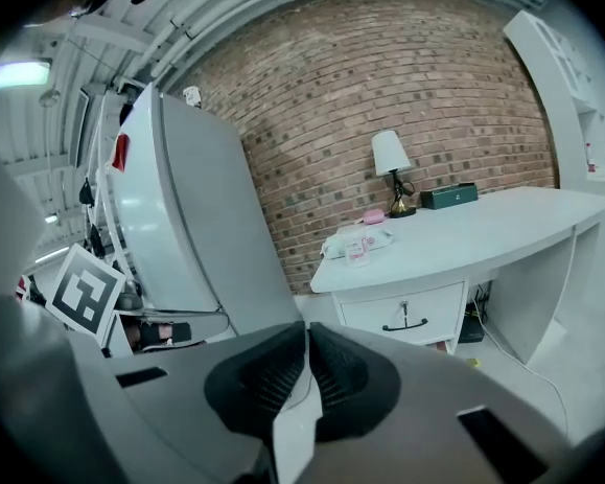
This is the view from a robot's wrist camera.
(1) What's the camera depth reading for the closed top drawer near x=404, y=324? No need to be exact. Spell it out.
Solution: Thirty-four centimetres
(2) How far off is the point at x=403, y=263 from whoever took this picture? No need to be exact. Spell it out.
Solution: Twenty-nine centimetres
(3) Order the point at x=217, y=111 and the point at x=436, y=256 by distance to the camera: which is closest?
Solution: The point at x=436, y=256
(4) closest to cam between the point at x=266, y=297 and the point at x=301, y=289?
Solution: The point at x=266, y=297
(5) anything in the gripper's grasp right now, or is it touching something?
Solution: Nothing that I can see.
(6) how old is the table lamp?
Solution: Can't tell the lamp's age from a photo.
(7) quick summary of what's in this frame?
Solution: A tilted fisheye view past a gripper of a white desk with a lamp and a few small items on it, next to a tall pale cabinet-like unit and a brick wall.
